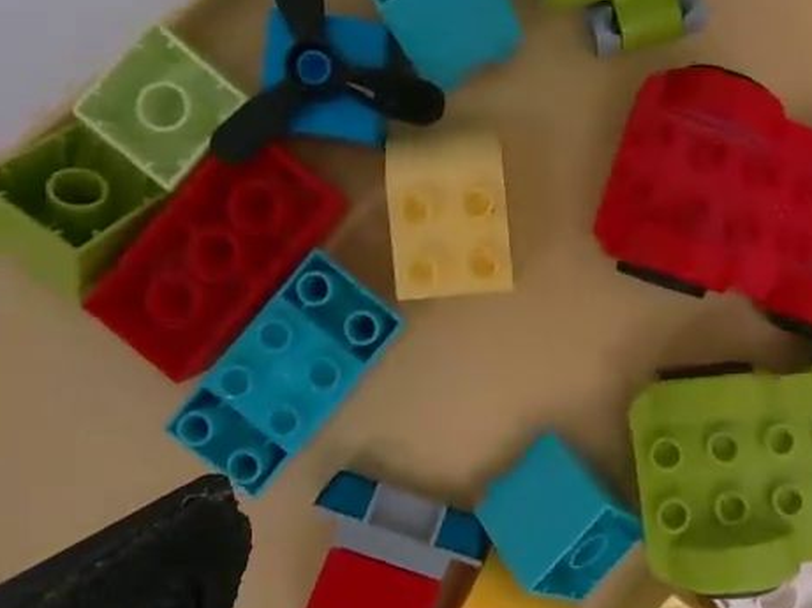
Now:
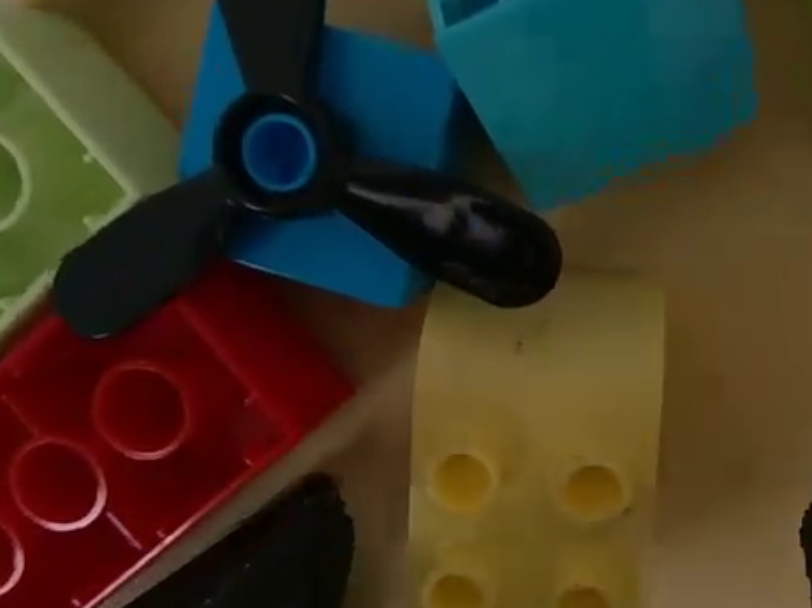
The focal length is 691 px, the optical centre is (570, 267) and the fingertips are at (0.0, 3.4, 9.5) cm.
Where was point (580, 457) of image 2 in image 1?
[467, 189]
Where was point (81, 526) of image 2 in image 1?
[225, 278]
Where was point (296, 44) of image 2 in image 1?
[315, 21]
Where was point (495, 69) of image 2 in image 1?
[405, 19]
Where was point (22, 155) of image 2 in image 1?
[184, 92]
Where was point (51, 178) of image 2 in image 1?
[200, 101]
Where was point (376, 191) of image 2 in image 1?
[358, 83]
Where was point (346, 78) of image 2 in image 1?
[337, 35]
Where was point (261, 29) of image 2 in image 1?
[299, 15]
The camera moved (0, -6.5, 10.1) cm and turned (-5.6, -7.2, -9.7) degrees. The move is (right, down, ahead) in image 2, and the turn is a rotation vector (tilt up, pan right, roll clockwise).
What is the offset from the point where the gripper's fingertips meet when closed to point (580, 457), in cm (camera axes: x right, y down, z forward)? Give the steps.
In image 1: (467, 189)
Lens distortion: small
Without the rotation = (467, 189) rotated by (5.6, 7.2, 9.7) degrees = (574, 112)
Shift in y = 112 - 457 = -345 px
Pixels from centre = 112 - 267 = -155 px
Depth = (focal length * move down - pixels from centre * move ahead) / shift = (691 * (-6.5) - (-155) * 10.1) / (-345) = (-4491.5 - (-1565.5)) / (-345) = -2926 / (-345) = 8.5 cm
Right of the camera = (x - centre x) * depth / focal length = (580 - 570) * 8.5 / 691 = 0.1 cm
Down from the camera = (y - centre y) * depth / focal length = (457 - 267) * 8.5 / 691 = 2.3 cm
From the fingertips = (right, down, depth) - fingertips = (0.1, 2.3, 8.5) - (0.0, 3.4, 9.5) = (0.1, -1.1, -1.0) cm
Between the fingers? maybe
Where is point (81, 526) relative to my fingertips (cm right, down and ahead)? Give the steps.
In image 1: (225, 278)
Lens distortion: small
Without the rotation = (225, 278) rotated by (5.6, 7.2, 9.7) degrees = (334, 163)
Shift in y = 163 - 526 = -363 px
Pixels from centre = 163 - 267 = -104 px
Depth = (focal length * move down - pixels from centre * move ahead) / shift = (691 * (-6.5) - (-104) * 10.1) / (-363) = (-4491.5 - (-1050.4)) / (-363) = -3441.1 / (-363) = 9.5 cm
Right of the camera = (x - centre x) * depth / focal length = (81 - 570) * 9.5 / 691 = -6.7 cm
Down from the camera = (y - centre y) * depth / focal length = (526 - 267) * 9.5 / 691 = 3.6 cm
From the fingertips = (right, down, depth) - fingertips = (-6.7, 3.6, 9.5) - (0.0, 3.4, 9.5) = (-6.7, 0.2, 0.0) cm
Between the fingers? no
